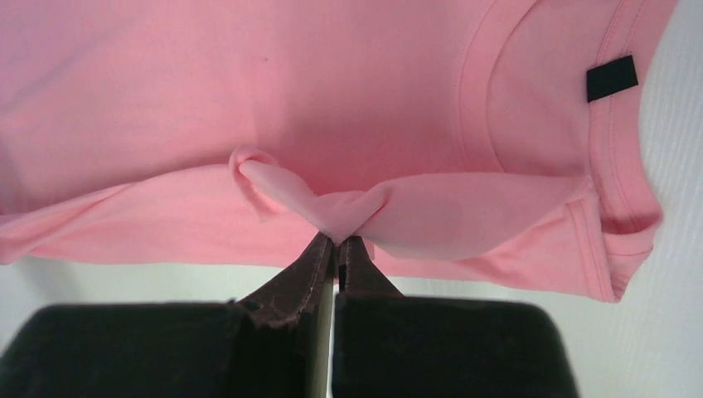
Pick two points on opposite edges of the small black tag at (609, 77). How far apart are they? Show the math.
Actual size ≈ 1.6 cm
Edge pixels: (605, 64), (615, 93)
Size in pixels = √((615 − 605)² + (93 − 64)²) = 31 px
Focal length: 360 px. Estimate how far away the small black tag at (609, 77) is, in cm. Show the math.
Depth = focal length × actual size ÷ size in pixels = 360 × 1.6 ÷ 31 = 18.6 cm
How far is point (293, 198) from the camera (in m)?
0.179
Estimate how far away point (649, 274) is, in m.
0.211
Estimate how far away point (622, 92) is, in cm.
18.2
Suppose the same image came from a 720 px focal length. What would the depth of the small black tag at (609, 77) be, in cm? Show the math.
Depth = focal length × actual size ÷ size in pixels = 720 × 1.6 ÷ 31 = 37.2 cm
